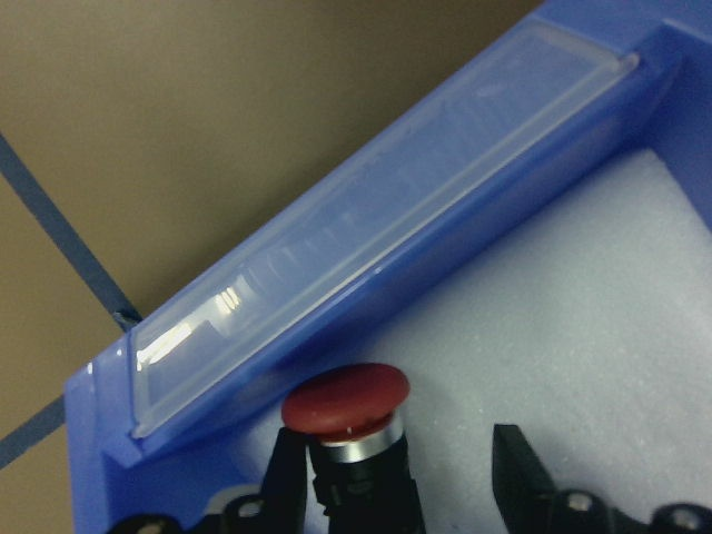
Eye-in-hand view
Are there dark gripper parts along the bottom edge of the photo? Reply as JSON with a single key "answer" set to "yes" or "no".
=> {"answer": "yes"}
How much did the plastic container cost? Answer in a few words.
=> Can't tell from the photo.
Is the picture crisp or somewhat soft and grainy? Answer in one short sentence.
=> The picture is somewhat soft and grainy.
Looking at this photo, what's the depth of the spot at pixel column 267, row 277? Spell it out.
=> One hundred forty-five millimetres
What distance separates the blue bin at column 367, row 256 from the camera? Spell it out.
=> One hundred thirty-six millimetres
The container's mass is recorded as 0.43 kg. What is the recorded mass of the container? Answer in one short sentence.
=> The container's recorded mass is 0.43 kg.
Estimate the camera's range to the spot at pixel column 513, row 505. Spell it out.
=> One hundred thirty millimetres
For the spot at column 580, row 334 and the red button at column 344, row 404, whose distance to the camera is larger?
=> The spot at column 580, row 334
